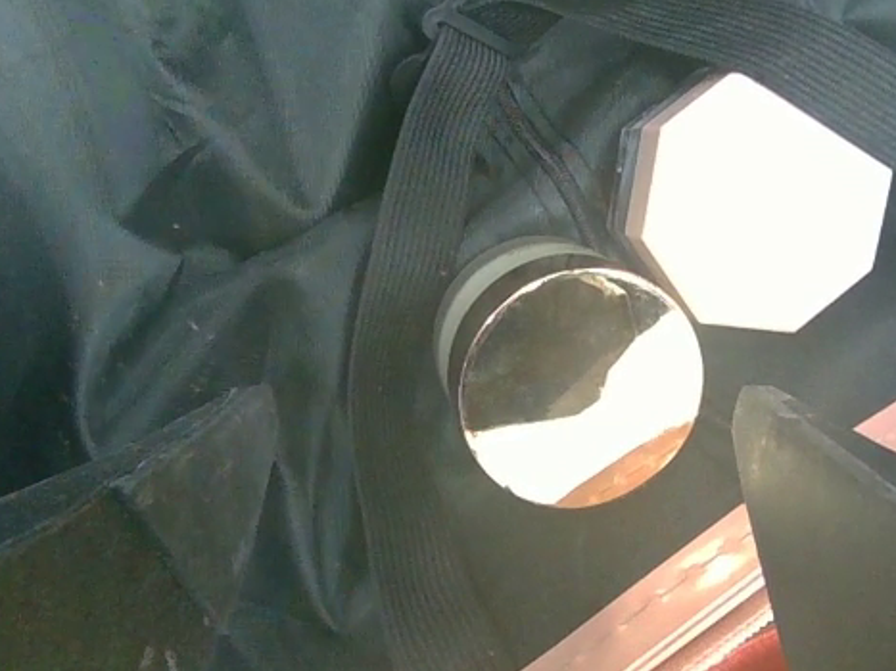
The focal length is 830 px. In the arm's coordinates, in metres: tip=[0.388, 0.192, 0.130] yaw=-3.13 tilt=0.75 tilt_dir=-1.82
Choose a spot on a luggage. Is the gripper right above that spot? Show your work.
Luggage: pixel (102, 509)
Where the gripper would land: (473, 367)
Error right in the image ≈ -0.056 m
Error up in the image ≈ 0.005 m (as if seen from straight overhead; perspective puts the point's pixel below the landing spot)
Image right, in the arm's axes = (cos(yaw), sin(yaw)) = (cos(-3.13), sin(-3.13)) = (-1.000, -0.012)
Image up, in the arm's axes = (-sin(yaw), cos(yaw)) = (0.012, -1.000)
Move = error right · image right + error up · image up = -0.056 · (-1.000, -0.012) + 0.005 · (0.012, -1.000) = (0.056, -0.004) m
Target = tip + move = (0.388, 0.192) + (0.056, -0.004) = (0.444, 0.188) m
Length of the move = √(0.056² + (-0.004)²) = 0.056 m
Lined up (within 0.02 m)? 0.056 ≥ 0.02, so no
